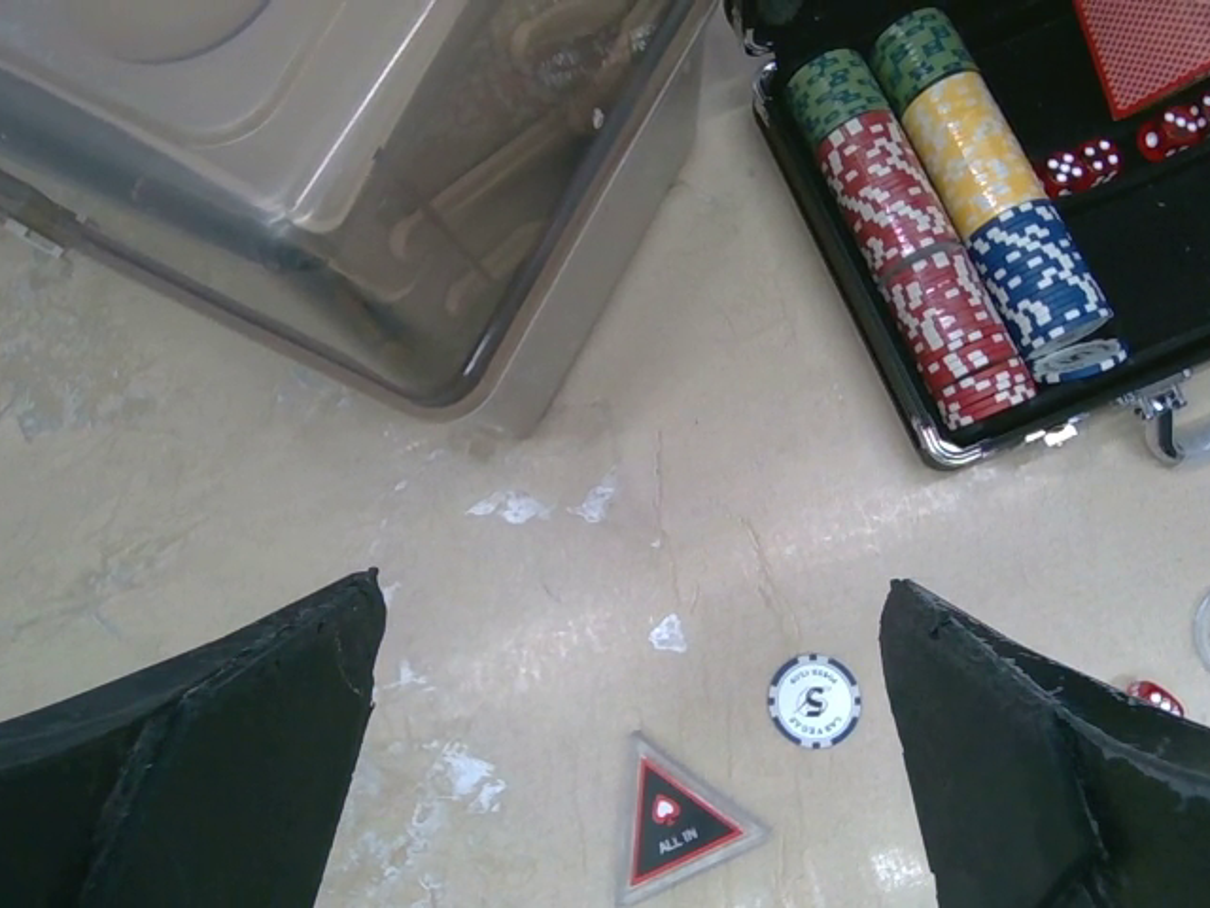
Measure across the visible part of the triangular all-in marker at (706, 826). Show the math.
Real size ~ 5.9 cm
Edges: (630, 820), (766, 831)
Size in pixels = sqrt((766 - 630)**2 + (831 - 820)**2) = 136 px
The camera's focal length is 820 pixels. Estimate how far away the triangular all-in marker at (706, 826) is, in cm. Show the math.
Depth = focal length * real size / size in pixels = 820 * 5.9 / 136 = 35.6 cm
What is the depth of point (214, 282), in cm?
24.2
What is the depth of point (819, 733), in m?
0.352
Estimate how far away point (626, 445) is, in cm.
38.5
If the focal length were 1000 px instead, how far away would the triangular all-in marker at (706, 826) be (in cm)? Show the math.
Depth = focal length * real size / size in pixels = 1000 * 5.9 / 136 = 43.4 cm
